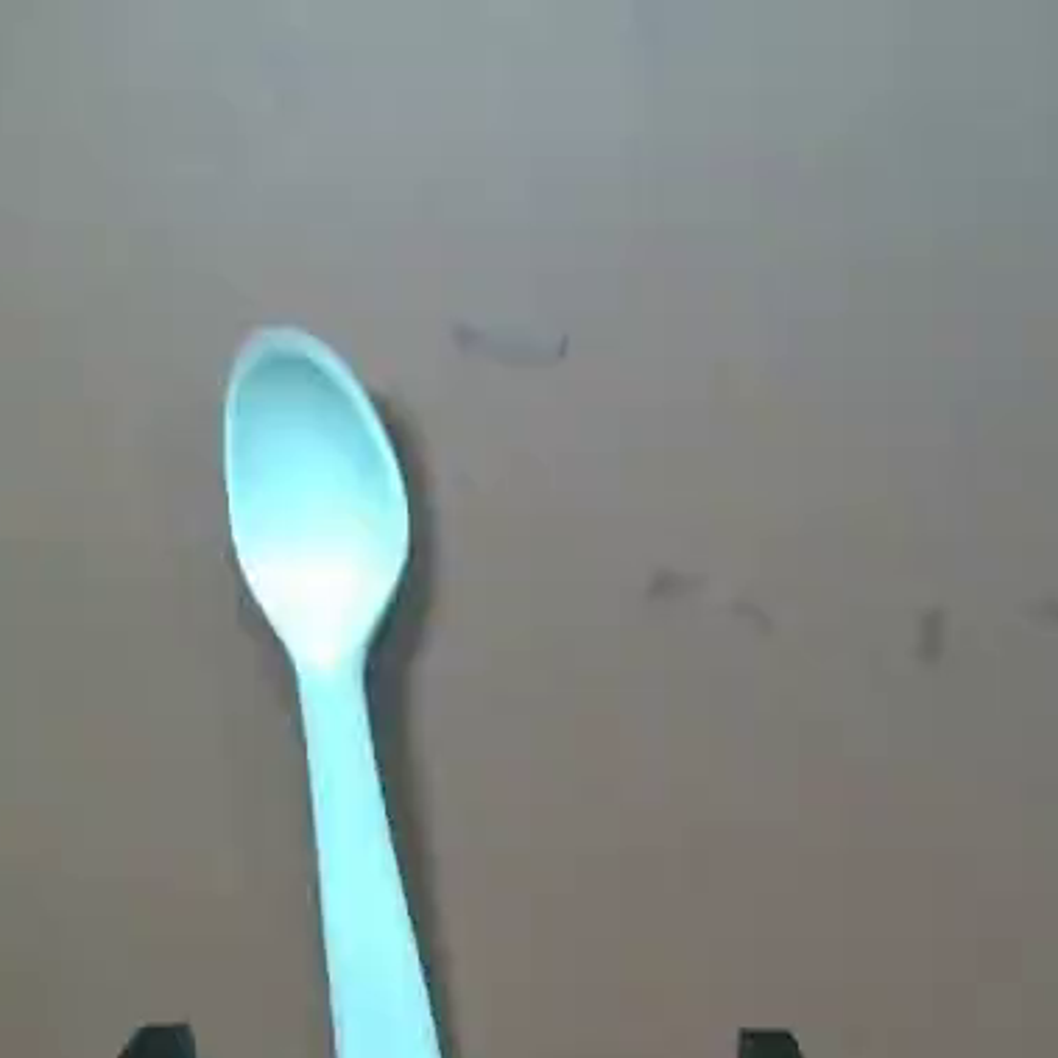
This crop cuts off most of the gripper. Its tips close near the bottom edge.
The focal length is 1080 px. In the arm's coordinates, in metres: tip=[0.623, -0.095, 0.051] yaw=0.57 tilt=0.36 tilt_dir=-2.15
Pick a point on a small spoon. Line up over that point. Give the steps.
Small spoon: at (339, 727)
Spot straight below the gripper: (564, 917)
Gap right in the image: about -0.040 m
Gap up in the image: about 0.034 m
Image right, in the arm's axes = (cos(yaw), sin(yaw)) = (cos(0.57), sin(0.57)) = (0.842, 0.540)
Image up, in the arm's axes = (-sin(yaw), cos(yaw)) = (-0.540, 0.842)
Move = gap right * image right + gap up * image up = -0.040 * (0.842, 0.540) + 0.034 * (-0.540, 0.842) = (-0.052, 0.007) m
Goal = tip + move = (0.623, -0.095) + (-0.052, 0.007) = (0.571, -0.088) m
Distance to move = sqrt((-0.052)^2 + 0.007^2) = 0.052 m
Already lined up (within 0.02 m)? 0.052 >= 0.02, so no
